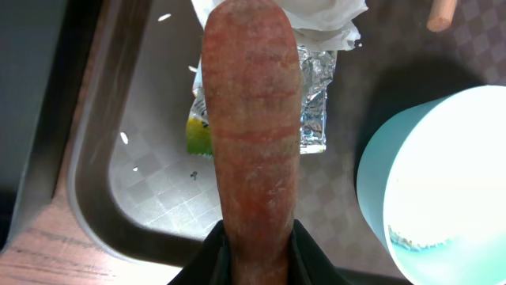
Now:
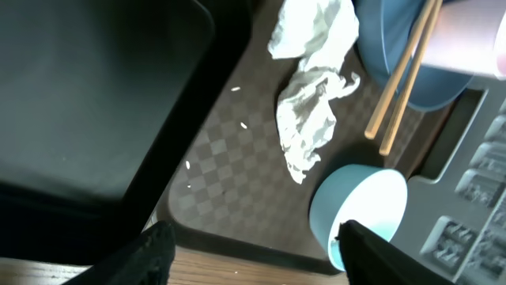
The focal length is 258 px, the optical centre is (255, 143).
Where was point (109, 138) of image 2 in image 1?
[7, 111]
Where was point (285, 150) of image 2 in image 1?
hidden
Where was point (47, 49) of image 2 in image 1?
out of view
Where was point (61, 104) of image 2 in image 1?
out of view
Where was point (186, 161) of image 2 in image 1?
[121, 131]
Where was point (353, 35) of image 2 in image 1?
out of view
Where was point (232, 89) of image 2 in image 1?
[160, 19]
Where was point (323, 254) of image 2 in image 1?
hidden
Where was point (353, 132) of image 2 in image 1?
[402, 55]
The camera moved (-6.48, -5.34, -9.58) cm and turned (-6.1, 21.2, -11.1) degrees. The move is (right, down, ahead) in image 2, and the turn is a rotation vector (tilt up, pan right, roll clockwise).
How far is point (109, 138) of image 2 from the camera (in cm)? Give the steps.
Match in image 1: (7, 111)
Lens distortion: small
Corrected for the turn = (7, 111) rotated by (6.1, -21.2, 11.1) degrees = (-295, -50)
Parallax in x = -295 - 109 = -404 px
Pixels from centre = -295 - 255 = -550 px
Depth = (focal length * move right - pixels from centre * move ahead) / parallax = (258 * (-6.48) - (-550) * (-9.58)) / (-404) = (-1671.84 - 5269) / (-404) = -6940.84 / (-404) = 17.2 cm
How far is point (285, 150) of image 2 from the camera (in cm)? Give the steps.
Match in image 1: hidden, so can't triangulate
Depth by eye ~ 24.5 cm
